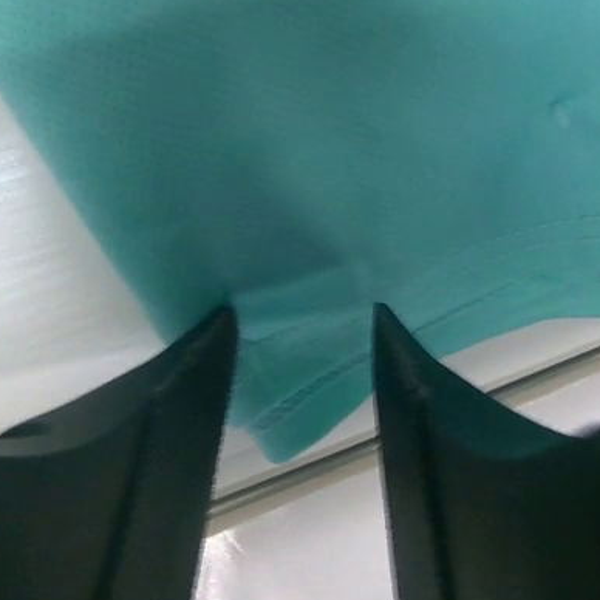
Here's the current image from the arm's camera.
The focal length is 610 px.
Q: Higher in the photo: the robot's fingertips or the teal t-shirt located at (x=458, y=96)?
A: The teal t-shirt located at (x=458, y=96).
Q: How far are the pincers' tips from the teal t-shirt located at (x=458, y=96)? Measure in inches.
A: 2.5 in.
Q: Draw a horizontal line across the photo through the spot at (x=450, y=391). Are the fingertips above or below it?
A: Above.
